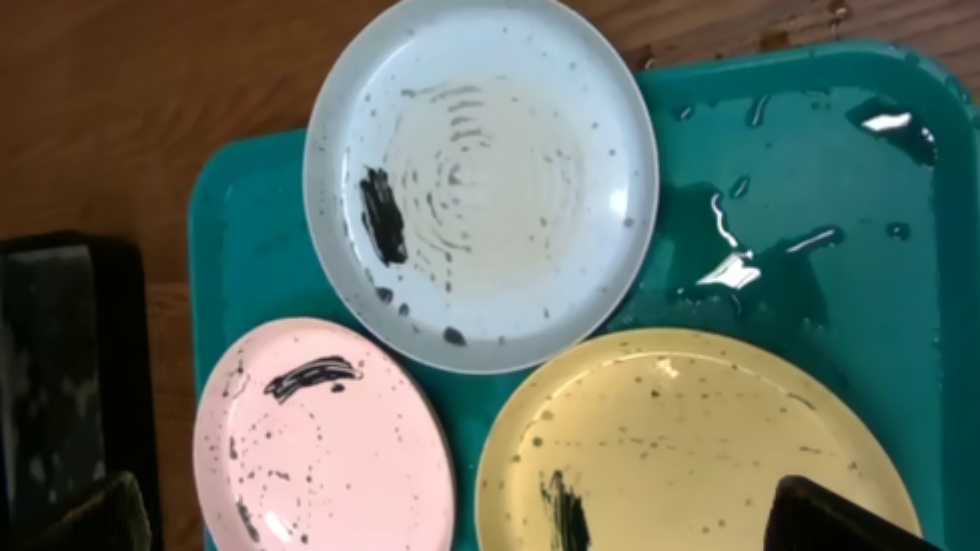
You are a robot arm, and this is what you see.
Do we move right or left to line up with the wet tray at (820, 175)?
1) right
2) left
1)
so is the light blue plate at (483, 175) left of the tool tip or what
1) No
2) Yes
1)
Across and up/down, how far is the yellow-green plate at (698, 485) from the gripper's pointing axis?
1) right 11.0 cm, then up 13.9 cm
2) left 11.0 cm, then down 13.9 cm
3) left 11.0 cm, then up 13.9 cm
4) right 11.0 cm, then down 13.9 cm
4)
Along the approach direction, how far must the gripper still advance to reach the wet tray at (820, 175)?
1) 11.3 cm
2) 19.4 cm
2)
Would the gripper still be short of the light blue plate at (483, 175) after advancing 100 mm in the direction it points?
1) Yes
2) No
1)
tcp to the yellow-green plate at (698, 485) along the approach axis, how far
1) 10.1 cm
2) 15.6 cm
2)
